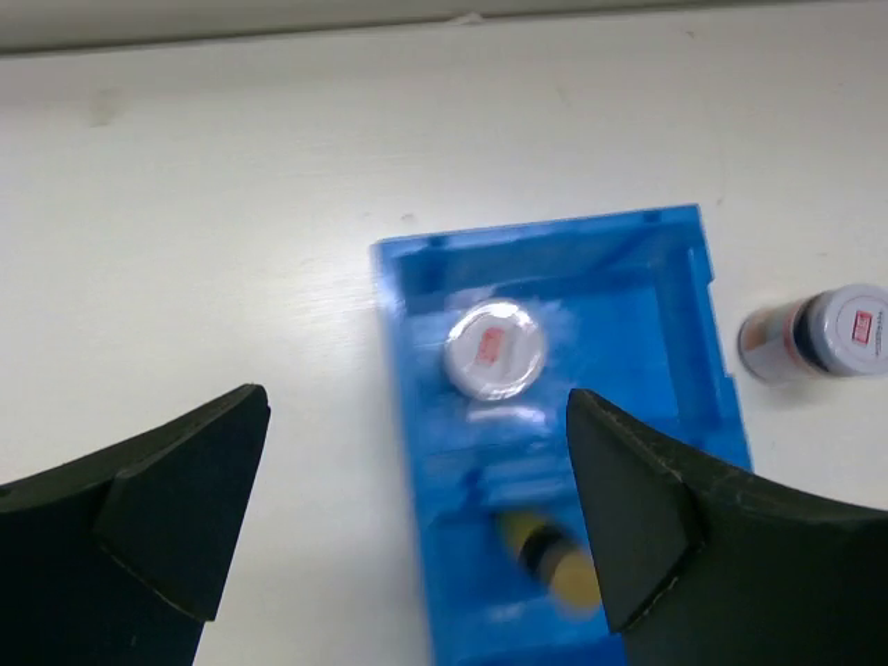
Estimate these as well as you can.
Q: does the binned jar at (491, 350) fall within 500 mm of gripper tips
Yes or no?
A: yes
